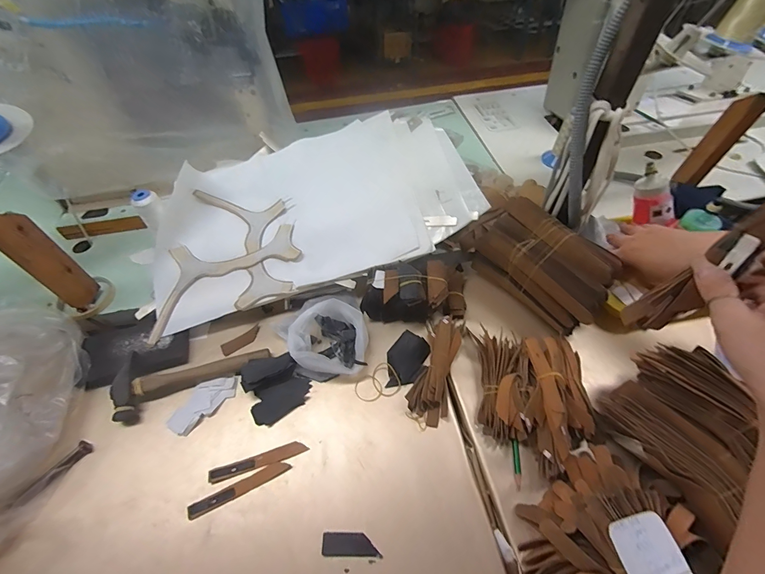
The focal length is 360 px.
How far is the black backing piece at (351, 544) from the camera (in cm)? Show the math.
Edges: (321, 552), (381, 554)
Physical size ≈ 6.9 cm
Size in the image = √((381 - 321)² + (554 - 552)²) = 60 px
Distance from the camera = focal length · physical size / size in the image = 360 · 6.9 / 60 = 41.4 cm
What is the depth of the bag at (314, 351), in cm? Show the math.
Edges: (276, 332), (368, 332)
Physical size ≈ 13.9 cm
Size in the image = 368 - 276 = 92 px
Distance from the camera = focal length · physical size / size in the image = 360 · 13.9 / 92 = 54.4 cm
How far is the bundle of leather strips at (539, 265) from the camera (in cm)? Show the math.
Edges: (479, 221), (604, 302)
Physical size ≈ 23.0 cm
Size in the image = √((604 - 479)² + (302 - 221)²) = 149 px
Distance from the camera = focal length · physical size / size in the image = 360 · 23.0 / 149 = 55.6 cm
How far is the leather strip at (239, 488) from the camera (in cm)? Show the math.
Edges: (187, 515), (289, 464)
Physical size ≈ 14.4 cm
Size in the image = √((289 - 187)² + (515 - 464)²) = 114 px
Distance from the camera = focal length · physical size / size in the image = 360 · 14.4 / 114 = 45.5 cm
